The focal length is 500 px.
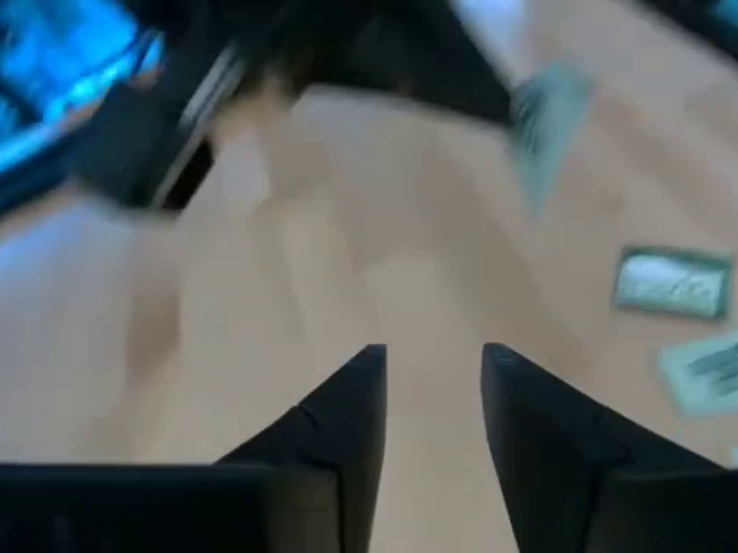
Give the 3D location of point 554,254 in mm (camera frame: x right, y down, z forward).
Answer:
(111, -13, 293)

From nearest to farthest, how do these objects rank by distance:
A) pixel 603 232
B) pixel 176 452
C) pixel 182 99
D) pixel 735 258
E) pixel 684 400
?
pixel 182 99 → pixel 684 400 → pixel 735 258 → pixel 603 232 → pixel 176 452

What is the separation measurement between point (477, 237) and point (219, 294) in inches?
7.94

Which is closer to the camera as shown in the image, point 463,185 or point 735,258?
point 735,258

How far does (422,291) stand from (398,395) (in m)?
0.07

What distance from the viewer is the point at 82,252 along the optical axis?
0.50 metres

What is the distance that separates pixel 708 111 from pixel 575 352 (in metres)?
0.19

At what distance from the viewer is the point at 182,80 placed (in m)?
0.14

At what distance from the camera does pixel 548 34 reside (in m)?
0.41

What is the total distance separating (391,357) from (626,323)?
13.2 cm

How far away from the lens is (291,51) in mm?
152

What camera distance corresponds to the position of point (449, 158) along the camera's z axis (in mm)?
372

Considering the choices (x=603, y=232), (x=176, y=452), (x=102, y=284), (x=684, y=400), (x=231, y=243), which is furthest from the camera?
(x=102, y=284)

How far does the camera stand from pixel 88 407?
0.38 m

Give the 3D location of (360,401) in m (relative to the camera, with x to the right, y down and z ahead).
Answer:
(-0.001, 0.019, 0.076)

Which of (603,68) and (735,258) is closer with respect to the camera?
(735,258)

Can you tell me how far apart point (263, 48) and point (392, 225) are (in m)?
0.22

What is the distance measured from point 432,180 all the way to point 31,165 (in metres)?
0.52

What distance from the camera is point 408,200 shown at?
1.199 ft

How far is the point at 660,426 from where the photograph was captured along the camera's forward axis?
222mm

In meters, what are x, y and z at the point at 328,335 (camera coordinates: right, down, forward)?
(-0.026, 0.039, 0.327)

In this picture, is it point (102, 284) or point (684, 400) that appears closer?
point (684, 400)

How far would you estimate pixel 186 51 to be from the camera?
148 mm
